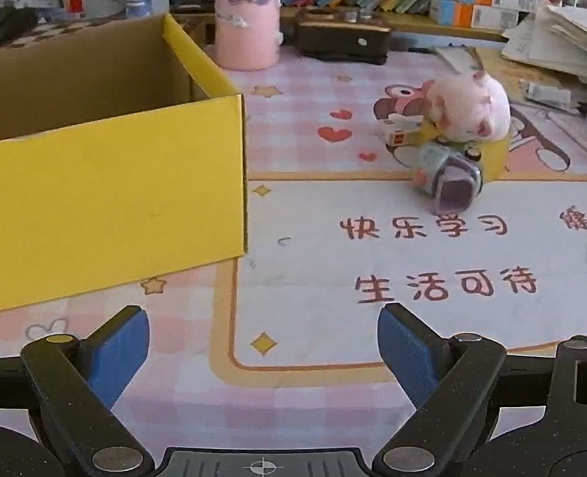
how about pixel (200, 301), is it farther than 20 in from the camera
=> No
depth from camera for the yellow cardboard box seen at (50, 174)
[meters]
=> I'd estimate 0.243 m.
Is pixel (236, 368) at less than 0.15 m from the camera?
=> No
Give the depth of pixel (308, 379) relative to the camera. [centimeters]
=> Looks like 26.6 cm.
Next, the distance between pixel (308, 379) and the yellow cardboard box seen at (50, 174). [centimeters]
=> About 17.8 cm.
